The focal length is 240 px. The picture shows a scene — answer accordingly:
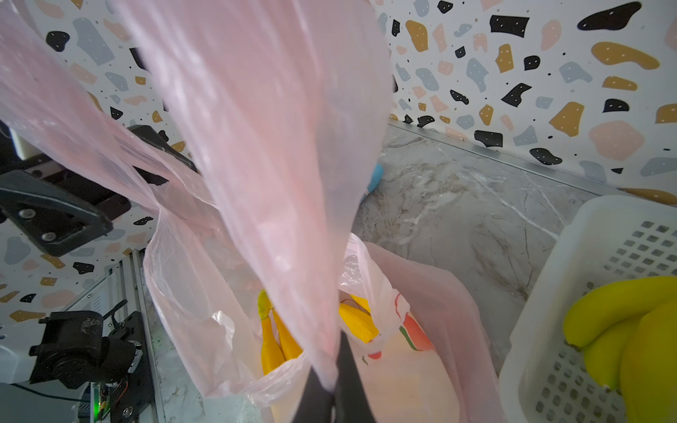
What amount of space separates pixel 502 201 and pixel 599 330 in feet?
0.676

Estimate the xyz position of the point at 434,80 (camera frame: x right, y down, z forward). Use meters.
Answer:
(0.214, -0.256, 0.502)

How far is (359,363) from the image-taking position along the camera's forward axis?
6.62 inches

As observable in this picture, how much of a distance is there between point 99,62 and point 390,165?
64.0 centimetres

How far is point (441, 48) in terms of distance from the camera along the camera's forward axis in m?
0.449

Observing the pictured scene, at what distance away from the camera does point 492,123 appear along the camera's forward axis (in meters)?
0.468

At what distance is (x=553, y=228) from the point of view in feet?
1.173

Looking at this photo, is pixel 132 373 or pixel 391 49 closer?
pixel 132 373

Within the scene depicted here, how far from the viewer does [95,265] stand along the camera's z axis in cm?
62.3

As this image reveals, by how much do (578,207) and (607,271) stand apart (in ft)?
0.366

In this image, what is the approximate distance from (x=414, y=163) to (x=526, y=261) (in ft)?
0.860

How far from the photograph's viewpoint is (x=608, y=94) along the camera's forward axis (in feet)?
1.060

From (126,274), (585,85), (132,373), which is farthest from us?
(126,274)

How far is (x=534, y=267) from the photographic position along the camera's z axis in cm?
33.6

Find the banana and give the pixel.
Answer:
(272,344)

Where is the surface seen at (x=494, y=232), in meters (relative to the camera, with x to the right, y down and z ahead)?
(0.260, 0.034, 0.382)

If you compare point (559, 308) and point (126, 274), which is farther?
point (126, 274)

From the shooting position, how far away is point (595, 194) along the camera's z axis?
0.375m
